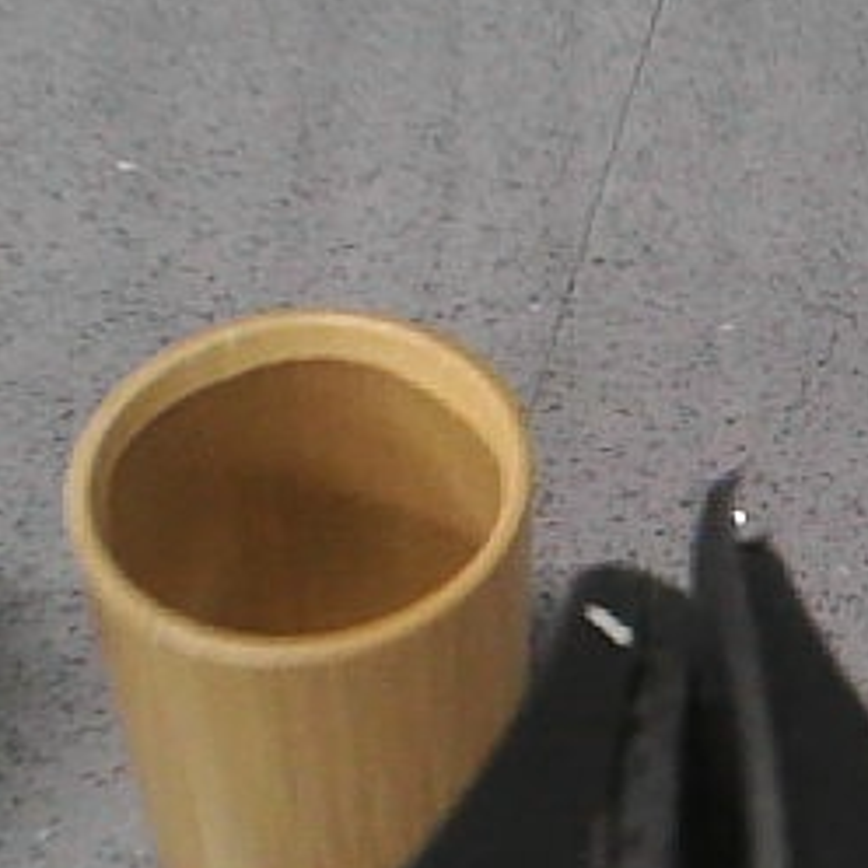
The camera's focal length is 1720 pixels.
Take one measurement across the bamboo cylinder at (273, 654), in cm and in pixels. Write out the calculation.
Actual size ≈ 7.6 cm
Opposite edges: (116, 697), (525, 588)
Size in the image = √((525 - 116)² + (697 - 588)²) = 423 px
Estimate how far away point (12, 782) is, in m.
0.405
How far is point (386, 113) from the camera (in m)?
0.602
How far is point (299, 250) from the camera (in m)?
0.546
